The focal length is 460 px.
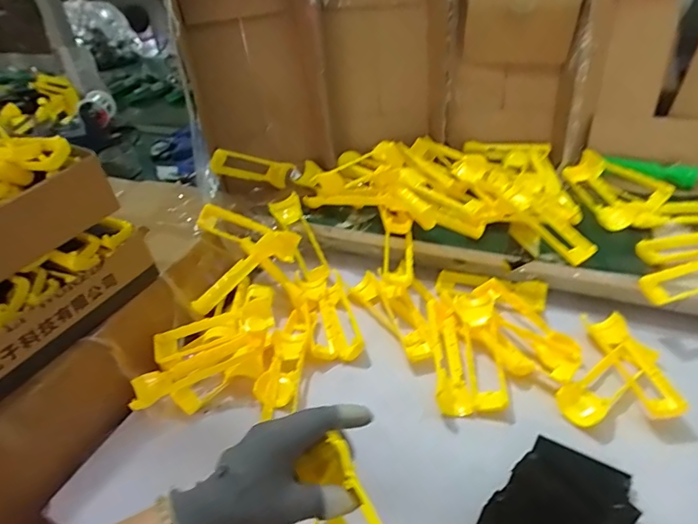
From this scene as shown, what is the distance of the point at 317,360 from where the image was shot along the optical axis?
0.64 metres

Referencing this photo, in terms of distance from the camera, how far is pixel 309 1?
814 millimetres

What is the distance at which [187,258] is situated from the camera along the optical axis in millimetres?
707

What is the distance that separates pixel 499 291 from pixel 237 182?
1.692 ft

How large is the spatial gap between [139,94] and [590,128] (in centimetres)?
137.3

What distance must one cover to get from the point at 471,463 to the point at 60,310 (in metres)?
0.51

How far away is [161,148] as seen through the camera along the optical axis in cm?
107.9

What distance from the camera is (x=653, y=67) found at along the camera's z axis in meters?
0.82

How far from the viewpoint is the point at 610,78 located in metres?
0.84

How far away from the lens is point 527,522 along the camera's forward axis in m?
0.44

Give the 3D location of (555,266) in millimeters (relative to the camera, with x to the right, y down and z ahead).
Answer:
(305, 7, 671)

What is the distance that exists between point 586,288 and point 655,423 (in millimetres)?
201

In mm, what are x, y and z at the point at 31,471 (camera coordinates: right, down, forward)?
(-346, 228, 497)

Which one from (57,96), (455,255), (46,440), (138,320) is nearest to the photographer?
(46,440)

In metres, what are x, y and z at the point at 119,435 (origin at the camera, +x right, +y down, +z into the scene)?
(-0.286, 0.216, 0.568)

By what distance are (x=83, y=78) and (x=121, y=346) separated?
102.7cm

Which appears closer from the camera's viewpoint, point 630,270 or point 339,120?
point 630,270

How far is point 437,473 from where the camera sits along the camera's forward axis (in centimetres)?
53.7

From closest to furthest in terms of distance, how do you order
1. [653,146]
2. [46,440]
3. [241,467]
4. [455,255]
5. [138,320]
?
[241,467] → [46,440] → [138,320] → [455,255] → [653,146]

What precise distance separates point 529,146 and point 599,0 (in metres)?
0.26

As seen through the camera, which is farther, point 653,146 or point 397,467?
point 653,146

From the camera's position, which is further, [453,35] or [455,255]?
[453,35]

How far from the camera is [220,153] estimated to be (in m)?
0.80
